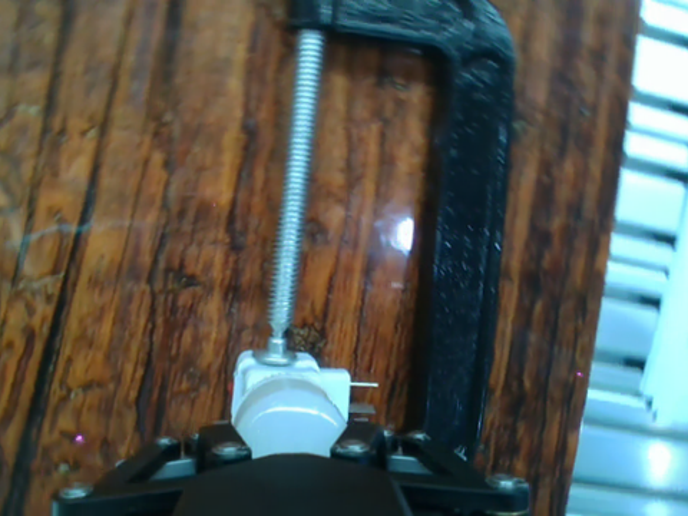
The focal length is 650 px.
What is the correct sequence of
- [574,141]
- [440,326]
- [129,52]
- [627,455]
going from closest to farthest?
[129,52]
[440,326]
[574,141]
[627,455]

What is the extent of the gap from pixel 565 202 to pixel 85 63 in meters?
0.29

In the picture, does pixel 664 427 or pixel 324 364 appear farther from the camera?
pixel 664 427

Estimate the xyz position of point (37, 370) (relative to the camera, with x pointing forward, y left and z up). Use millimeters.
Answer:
(333, 161, -59)

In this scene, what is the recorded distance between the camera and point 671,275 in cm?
42.5

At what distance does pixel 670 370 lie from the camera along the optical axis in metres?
0.43

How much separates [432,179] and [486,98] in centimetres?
5.5

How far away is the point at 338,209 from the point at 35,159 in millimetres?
164

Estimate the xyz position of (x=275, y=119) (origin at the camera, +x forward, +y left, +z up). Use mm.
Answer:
(355, 38, 76)

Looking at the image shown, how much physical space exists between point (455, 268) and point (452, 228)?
2.3cm

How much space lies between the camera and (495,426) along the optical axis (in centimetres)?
40.2

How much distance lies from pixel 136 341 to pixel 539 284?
0.24 m

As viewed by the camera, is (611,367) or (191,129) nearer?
(191,129)

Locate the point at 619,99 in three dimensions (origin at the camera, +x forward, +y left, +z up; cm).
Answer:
(40.6, -16.7, 9.6)

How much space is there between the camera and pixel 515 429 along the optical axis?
40.5 centimetres

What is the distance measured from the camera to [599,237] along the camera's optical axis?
1.346 ft

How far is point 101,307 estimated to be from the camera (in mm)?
339

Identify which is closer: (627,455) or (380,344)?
(380,344)

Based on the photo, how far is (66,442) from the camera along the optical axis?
34.0 centimetres

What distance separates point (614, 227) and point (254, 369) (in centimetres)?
24.3

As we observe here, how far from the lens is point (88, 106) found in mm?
330

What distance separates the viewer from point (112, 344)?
1.122 feet

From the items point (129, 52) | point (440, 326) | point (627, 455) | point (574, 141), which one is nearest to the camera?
point (129, 52)
